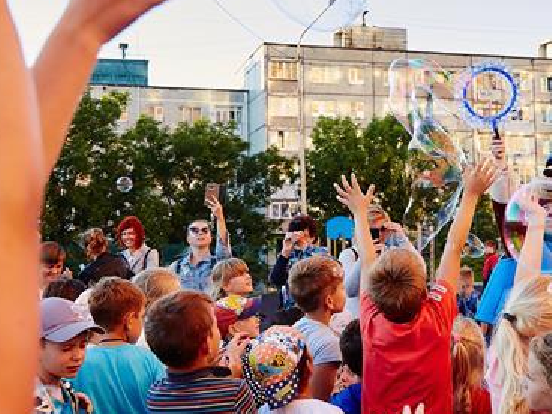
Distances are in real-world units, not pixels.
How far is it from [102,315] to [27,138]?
3985 mm

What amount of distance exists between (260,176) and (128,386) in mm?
45166

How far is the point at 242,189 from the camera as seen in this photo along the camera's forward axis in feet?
167

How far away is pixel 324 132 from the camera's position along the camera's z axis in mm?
52813

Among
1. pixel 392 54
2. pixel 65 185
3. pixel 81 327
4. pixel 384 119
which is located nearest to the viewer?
pixel 81 327

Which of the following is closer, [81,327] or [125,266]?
[81,327]

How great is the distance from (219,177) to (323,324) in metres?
43.0

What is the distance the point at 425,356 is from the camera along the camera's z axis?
420cm

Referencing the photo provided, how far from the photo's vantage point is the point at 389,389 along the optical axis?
425 cm

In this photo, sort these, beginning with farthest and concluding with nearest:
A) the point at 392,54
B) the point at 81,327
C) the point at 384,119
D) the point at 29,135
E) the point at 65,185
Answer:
the point at 392,54 > the point at 384,119 > the point at 65,185 > the point at 81,327 > the point at 29,135

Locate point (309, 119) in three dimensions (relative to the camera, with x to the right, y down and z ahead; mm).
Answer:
(2696, -6909, 69629)

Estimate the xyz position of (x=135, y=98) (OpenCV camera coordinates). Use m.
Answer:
(-11.32, -8.92, 73.58)

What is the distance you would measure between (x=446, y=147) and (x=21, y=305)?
9862 mm

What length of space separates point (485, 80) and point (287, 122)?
201 feet

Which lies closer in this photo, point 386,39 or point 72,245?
point 72,245

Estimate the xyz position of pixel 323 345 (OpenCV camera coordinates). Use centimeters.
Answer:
(27, 76, 493)

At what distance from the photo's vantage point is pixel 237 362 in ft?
17.1

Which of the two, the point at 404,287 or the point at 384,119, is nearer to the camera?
the point at 404,287

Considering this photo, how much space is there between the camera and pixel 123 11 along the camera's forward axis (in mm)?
1398

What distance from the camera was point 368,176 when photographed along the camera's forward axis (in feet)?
166

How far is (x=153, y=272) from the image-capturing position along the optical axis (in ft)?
20.9

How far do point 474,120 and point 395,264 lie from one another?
4512 millimetres

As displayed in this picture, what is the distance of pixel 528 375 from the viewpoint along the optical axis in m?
3.28
